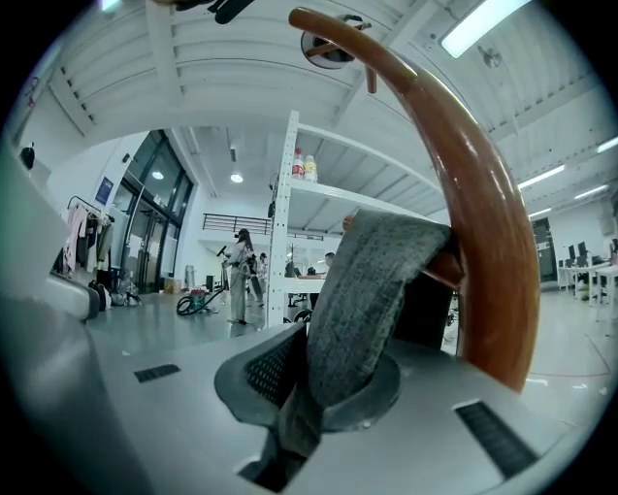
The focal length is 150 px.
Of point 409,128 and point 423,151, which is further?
point 423,151

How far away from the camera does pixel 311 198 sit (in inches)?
27.45

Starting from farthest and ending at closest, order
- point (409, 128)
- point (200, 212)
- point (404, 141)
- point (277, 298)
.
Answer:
point (200, 212)
point (404, 141)
point (409, 128)
point (277, 298)

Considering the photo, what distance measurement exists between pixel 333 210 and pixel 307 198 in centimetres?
20.5

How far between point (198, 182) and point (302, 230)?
6015 millimetres

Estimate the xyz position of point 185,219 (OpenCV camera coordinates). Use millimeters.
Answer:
(-4525, -1022, 4435)

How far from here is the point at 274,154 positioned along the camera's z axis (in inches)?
151.98

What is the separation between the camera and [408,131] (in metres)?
1.405

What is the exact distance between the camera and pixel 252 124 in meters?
1.310

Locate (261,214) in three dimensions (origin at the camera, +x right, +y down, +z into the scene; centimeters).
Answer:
(-195.6, -133.7, 579.9)

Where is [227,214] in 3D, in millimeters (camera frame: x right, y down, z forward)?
(-3321, -1366, 5468)

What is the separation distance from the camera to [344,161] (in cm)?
94.3

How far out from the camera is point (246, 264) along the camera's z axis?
2.315 m

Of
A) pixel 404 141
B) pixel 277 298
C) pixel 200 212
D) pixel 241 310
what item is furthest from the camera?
pixel 200 212

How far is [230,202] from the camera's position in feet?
18.234

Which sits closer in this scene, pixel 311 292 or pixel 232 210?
pixel 311 292

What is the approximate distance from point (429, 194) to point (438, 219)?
84.2 cm

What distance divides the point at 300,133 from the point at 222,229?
5.731 metres

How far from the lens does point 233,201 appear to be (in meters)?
5.593

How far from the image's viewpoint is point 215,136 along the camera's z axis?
10.042ft

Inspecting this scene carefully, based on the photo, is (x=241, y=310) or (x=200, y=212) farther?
(x=200, y=212)

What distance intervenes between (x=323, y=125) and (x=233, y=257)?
7.413 ft

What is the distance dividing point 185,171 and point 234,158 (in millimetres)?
2060
